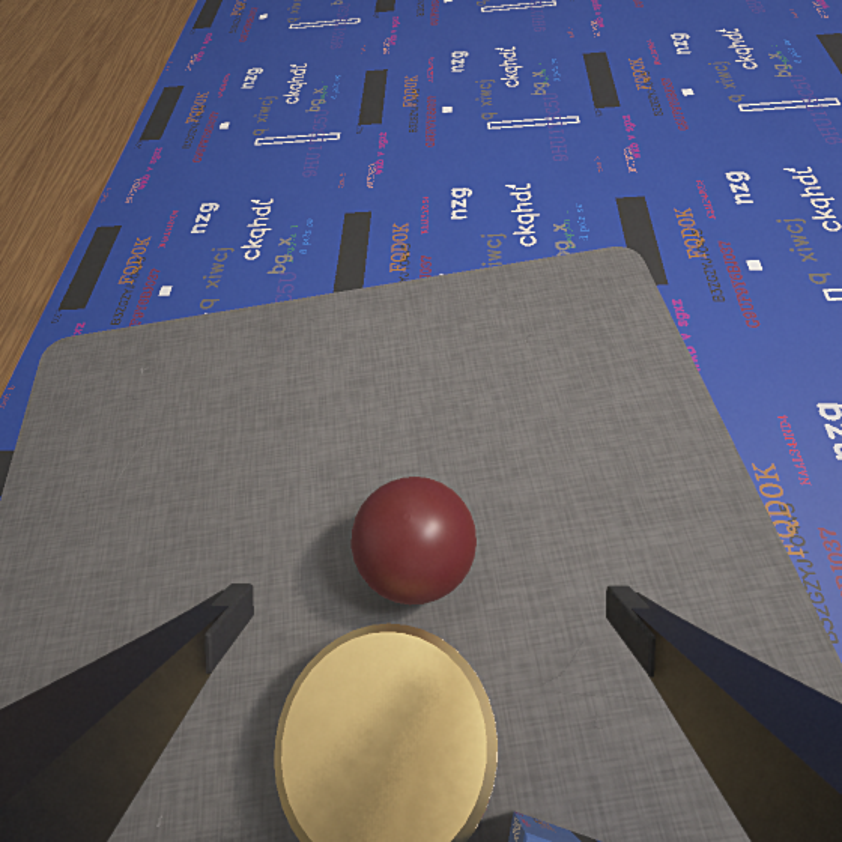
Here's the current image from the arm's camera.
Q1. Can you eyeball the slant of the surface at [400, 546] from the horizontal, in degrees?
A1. About 24°

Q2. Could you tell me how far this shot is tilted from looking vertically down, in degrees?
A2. About 31°

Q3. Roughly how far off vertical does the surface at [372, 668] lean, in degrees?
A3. About 90°

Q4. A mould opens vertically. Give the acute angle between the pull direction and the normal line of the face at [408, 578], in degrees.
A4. About 53°

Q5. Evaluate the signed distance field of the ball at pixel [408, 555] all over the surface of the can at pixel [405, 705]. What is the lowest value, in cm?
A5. About 0.9cm

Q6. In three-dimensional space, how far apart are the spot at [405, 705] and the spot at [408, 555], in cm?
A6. About 5.6cm

